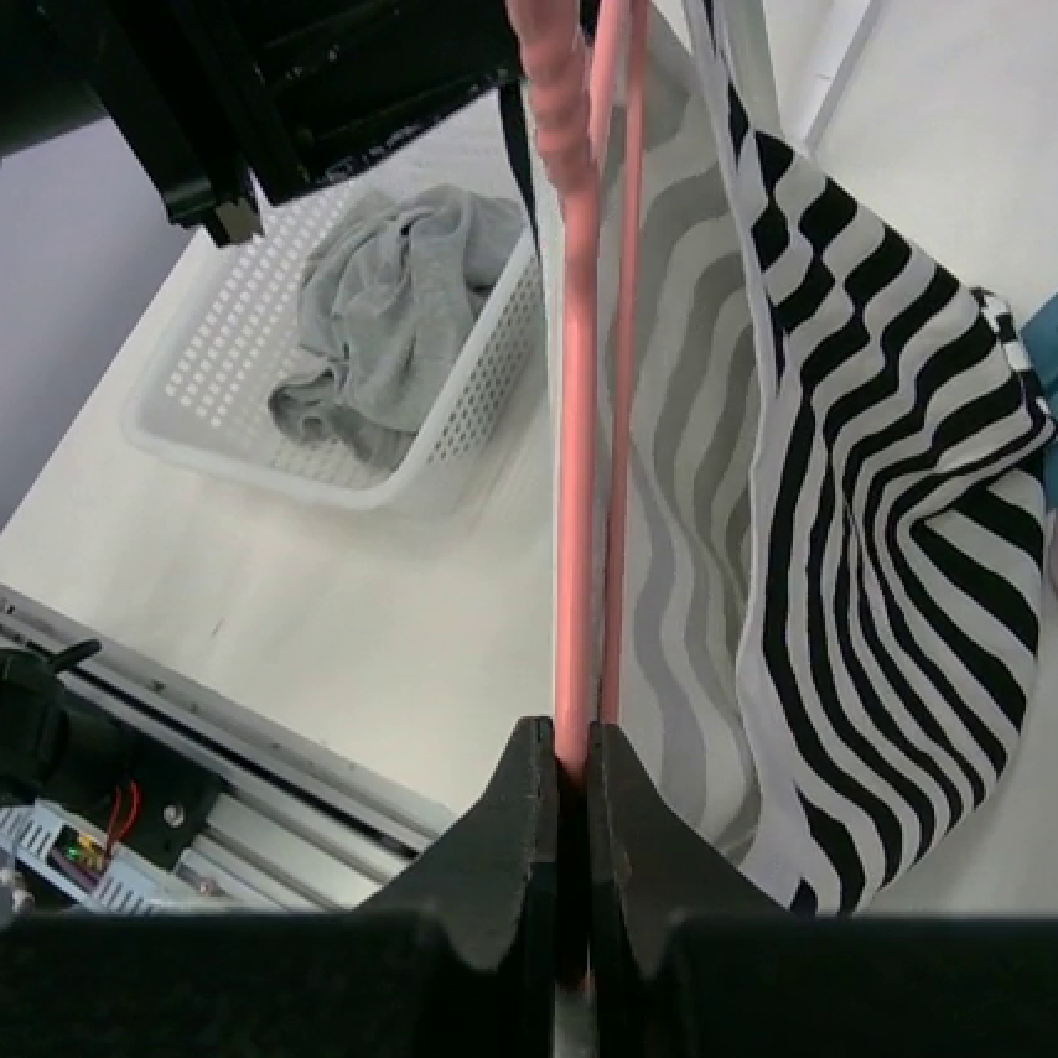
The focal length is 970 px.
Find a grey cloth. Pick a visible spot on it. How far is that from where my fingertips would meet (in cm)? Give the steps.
Where the fingertips would meet: pixel (575, 732), depth: about 14.9 cm
Grey cloth: pixel (397, 283), depth: about 62.8 cm
Ahead = object depth - fingertip depth = 62.8 - 14.9 = 47.9 cm
Right of the fingertips: about -12.1 cm
Down from the fingertips: about -22.8 cm
Distance = sqrt(ahead^2 + right^2 + down^2) = sqrt(47.9^2 + (-12.1)^2 + (-22.8)^2) = 54.4 cm
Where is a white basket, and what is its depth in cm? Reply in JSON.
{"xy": [199, 402], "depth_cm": 71.4}
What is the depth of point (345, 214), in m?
0.783
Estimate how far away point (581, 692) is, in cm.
12.5
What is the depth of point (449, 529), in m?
0.675
